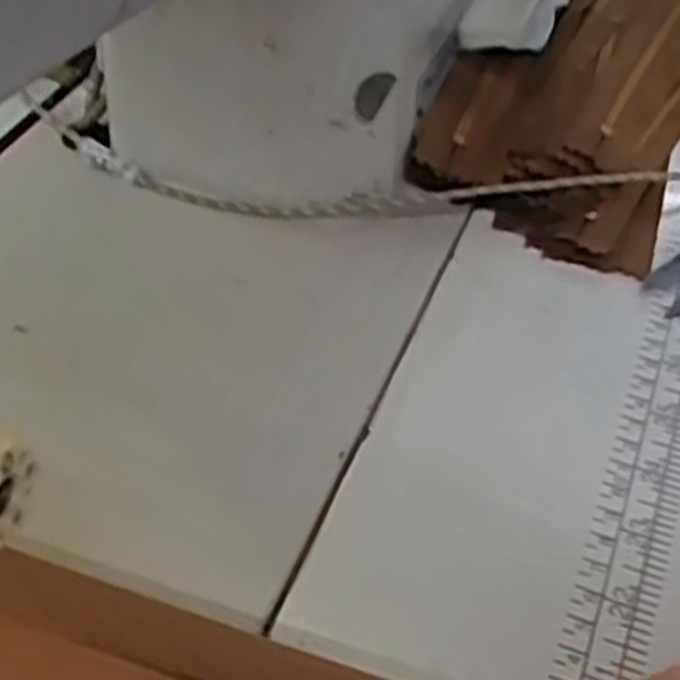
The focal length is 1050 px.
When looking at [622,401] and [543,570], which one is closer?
[543,570]

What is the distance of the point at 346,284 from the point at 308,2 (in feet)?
0.314

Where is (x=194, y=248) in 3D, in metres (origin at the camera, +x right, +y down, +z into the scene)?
(-0.053, -0.033, 0.385)

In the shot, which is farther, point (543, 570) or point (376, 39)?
point (376, 39)

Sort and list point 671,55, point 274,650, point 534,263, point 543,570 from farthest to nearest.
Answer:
point 671,55, point 534,263, point 543,570, point 274,650

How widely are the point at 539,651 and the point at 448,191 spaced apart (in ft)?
0.617

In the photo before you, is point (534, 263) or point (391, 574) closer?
point (391, 574)

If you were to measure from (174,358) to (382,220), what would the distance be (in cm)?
10.0

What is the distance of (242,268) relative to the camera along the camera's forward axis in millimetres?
378

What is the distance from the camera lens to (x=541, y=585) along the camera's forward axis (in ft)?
0.959

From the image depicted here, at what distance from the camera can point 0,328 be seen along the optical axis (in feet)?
1.136

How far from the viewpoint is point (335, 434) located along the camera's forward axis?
329 mm

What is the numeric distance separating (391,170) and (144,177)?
0.095 meters

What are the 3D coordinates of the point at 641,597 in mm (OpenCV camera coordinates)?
(84, 71, 290)

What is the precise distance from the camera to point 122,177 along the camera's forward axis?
1.330ft

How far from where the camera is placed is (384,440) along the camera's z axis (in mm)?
325

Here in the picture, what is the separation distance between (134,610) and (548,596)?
0.368 ft

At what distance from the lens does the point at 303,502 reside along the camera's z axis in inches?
12.21

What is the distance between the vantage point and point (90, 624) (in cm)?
26.5

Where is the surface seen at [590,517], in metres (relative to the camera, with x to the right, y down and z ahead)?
(0.074, 0.053, 0.311)

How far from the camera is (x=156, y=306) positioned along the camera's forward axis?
0.365 meters

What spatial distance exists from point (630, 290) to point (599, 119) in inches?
3.17

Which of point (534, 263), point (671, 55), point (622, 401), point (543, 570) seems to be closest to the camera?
point (543, 570)
